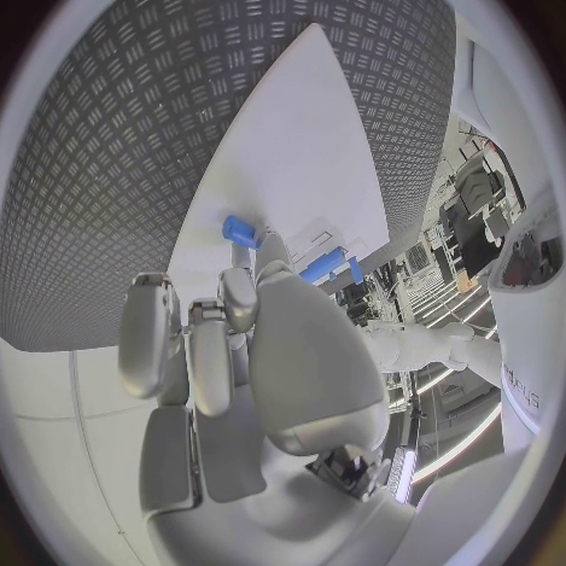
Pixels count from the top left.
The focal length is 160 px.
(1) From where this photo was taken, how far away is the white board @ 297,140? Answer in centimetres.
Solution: roughly 7.9 cm
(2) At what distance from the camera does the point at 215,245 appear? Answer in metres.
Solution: roughly 0.130 m
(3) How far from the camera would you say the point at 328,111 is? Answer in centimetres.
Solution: roughly 6.8 cm
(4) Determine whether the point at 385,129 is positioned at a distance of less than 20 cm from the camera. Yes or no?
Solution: yes
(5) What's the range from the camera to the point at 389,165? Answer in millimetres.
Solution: roughly 119 mm
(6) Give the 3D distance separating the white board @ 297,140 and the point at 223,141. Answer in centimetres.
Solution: roughly 4.1 cm
